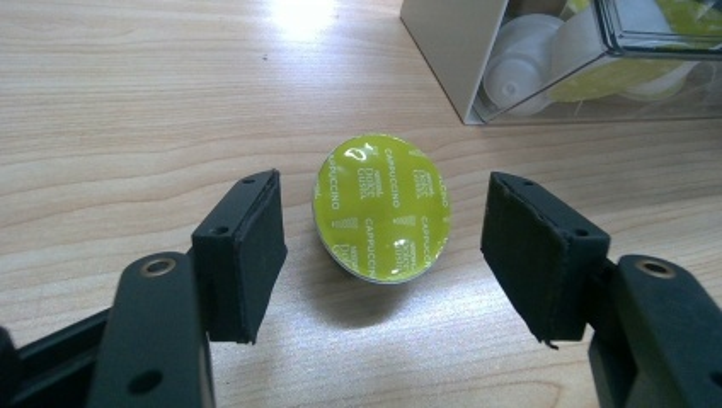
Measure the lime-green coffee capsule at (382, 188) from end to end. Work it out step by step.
Physical size ~ 5.3 cm
Edges: (382, 135), (382, 283)
Size in pixels = 283 - 135 = 148 px
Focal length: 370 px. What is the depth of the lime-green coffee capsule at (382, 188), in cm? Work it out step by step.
Distance = focal length * physical size / size in pixels = 370 * 5.3 / 148 = 13.2 cm
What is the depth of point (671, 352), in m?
0.05
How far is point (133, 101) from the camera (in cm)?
18.3
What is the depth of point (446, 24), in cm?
22.8
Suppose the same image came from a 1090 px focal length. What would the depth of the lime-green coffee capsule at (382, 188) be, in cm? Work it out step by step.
Distance = focal length * physical size / size in pixels = 1090 * 5.3 / 148 = 39.0 cm
